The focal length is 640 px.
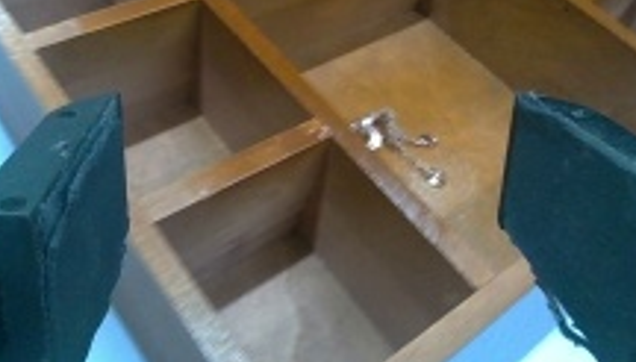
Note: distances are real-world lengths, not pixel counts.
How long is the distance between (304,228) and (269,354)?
0.132 feet

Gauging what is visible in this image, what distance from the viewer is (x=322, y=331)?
196mm

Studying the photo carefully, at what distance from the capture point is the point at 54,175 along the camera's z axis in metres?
0.075

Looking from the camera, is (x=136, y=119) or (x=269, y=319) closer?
(x=269, y=319)

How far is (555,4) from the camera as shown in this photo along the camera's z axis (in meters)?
0.252

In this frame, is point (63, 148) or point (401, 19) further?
point (401, 19)

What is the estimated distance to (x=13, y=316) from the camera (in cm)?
7.1

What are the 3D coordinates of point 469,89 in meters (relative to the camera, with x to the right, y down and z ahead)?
(0.064, -0.039, 0.278)

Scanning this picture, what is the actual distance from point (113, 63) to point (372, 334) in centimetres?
11.4

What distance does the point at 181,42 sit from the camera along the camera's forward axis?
206 mm

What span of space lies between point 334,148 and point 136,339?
0.076m

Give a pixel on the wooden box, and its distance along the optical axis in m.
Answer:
[334, 116], 0.180 m

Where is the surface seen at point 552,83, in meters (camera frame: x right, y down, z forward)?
(0.094, -0.040, 0.269)

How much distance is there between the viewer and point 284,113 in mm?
189

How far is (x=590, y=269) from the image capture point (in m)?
0.089

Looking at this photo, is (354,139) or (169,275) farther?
(354,139)

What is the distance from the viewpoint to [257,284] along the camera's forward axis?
0.199 m

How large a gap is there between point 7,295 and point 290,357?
0.416 feet
